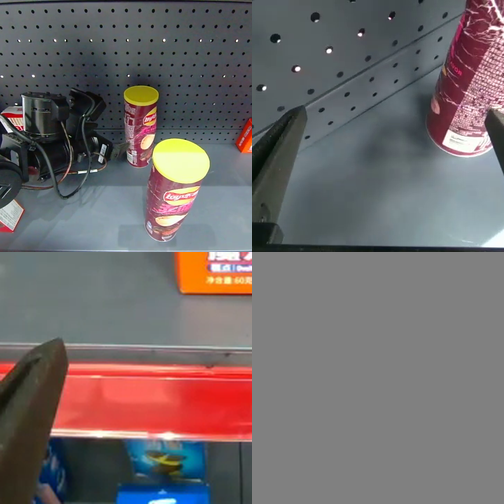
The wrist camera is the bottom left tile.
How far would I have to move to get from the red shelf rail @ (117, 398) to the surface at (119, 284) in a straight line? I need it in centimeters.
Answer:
6.7
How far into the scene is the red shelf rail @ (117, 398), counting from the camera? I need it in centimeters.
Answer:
22.1
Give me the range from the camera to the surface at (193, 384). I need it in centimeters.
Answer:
20.9
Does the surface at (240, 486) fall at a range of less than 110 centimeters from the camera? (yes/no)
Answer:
yes
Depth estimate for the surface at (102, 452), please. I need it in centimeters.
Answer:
65.7
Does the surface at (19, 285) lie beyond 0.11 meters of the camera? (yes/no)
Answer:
yes
